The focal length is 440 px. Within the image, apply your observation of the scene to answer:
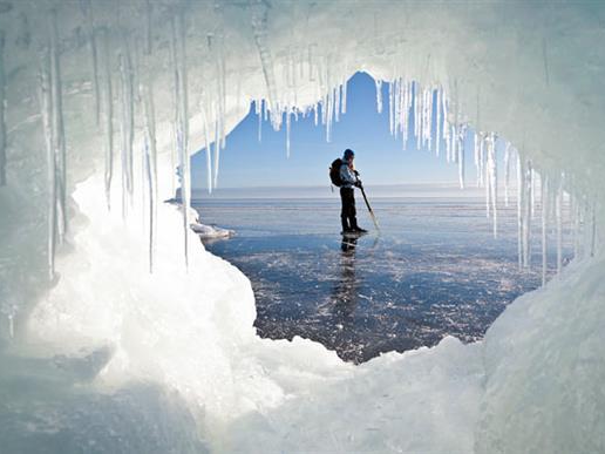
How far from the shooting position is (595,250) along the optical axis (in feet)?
9.72

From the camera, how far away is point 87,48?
2471mm

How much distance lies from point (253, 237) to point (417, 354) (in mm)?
10955

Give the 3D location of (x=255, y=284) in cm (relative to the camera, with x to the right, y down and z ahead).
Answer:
(-80, 98, 749)

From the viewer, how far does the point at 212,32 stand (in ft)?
8.83

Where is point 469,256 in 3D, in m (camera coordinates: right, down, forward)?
(3.78, 0.66, 9.84)

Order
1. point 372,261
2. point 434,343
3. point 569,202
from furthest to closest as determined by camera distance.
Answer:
point 372,261, point 434,343, point 569,202

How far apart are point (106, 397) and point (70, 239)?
1159 mm

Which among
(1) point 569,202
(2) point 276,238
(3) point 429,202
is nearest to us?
(1) point 569,202

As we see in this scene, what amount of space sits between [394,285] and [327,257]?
302 cm

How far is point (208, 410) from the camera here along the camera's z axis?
3.36 meters

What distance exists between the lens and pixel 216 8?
2558mm

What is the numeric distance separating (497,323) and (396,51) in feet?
7.64

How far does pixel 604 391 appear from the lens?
2197mm

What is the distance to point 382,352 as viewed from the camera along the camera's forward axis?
4415 mm

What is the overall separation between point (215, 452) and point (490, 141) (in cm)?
311

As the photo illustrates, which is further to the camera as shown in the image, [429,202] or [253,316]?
[429,202]

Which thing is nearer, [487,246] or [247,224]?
[487,246]

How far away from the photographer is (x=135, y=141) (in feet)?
12.3

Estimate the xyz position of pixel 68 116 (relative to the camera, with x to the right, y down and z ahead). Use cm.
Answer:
(-146, -69, 278)

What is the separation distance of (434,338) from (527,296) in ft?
4.15

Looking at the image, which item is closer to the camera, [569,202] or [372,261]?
[569,202]

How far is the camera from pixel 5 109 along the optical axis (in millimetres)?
2435
